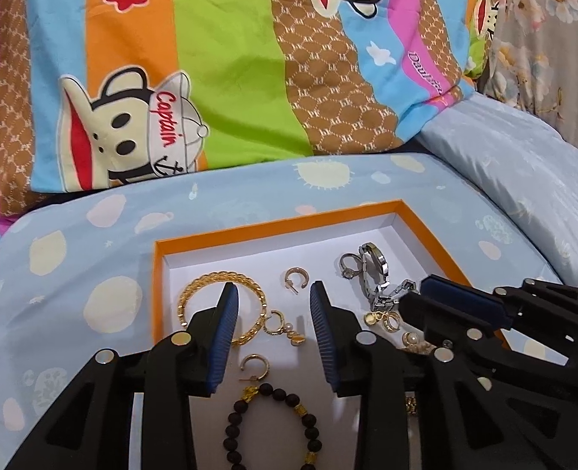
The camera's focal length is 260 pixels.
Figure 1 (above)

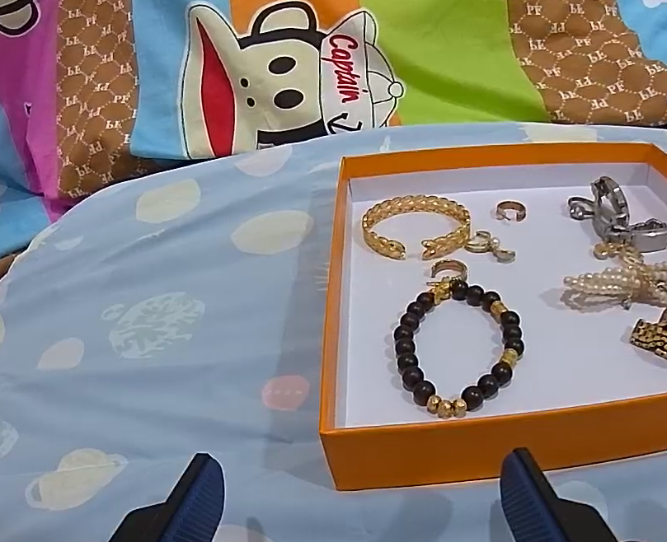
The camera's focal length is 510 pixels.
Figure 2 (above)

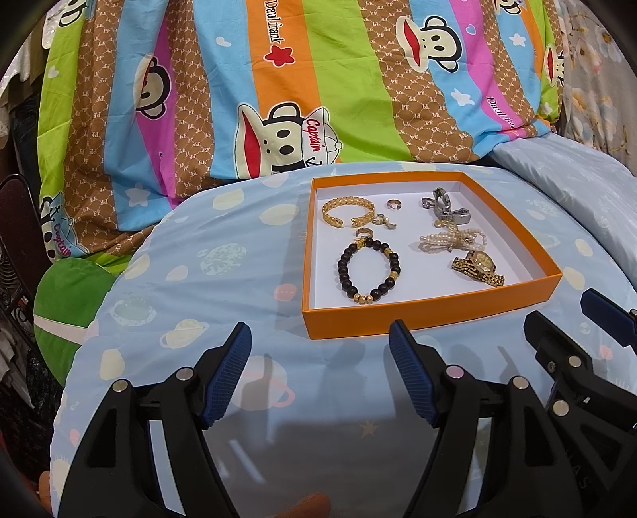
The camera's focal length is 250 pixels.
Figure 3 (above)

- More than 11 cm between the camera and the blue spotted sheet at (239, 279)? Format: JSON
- {"estimate": true}
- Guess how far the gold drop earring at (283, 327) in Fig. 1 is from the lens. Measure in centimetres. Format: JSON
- {"estimate_cm": 16.3}
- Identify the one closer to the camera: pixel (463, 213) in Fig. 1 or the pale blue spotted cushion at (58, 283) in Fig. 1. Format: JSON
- {"estimate": "pale blue spotted cushion at (58, 283) in Fig. 1"}
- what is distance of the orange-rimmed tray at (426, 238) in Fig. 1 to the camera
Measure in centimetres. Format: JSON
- {"estimate_cm": 19.8}
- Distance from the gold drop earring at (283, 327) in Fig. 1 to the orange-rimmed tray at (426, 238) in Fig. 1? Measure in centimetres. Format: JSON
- {"estimate_cm": 13.4}
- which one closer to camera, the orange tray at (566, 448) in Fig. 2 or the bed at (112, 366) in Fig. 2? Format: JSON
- {"estimate": "orange tray"}
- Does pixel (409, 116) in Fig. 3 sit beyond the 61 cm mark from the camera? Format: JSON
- {"estimate": false}
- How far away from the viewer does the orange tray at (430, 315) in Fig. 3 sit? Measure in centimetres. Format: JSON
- {"estimate_cm": 14.0}
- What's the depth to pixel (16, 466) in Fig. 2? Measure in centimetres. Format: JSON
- {"estimate_cm": 17.6}
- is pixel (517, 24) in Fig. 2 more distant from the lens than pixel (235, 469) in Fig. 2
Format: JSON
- {"estimate": true}
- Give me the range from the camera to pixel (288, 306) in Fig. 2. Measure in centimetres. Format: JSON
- {"estimate_cm": 23.8}
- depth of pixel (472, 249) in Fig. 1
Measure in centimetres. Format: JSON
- {"estimate_cm": 22.4}
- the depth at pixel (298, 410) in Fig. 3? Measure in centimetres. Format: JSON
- {"estimate_cm": 12.2}
